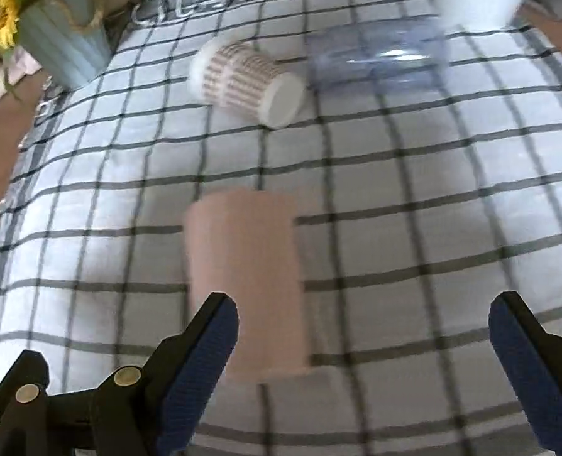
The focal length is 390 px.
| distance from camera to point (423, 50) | 30.7 cm |
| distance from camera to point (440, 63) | 32.3 cm |
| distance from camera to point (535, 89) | 29.8 cm |
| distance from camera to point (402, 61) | 32.2 cm |
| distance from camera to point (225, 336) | 10.9 cm |
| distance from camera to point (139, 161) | 37.1 cm |
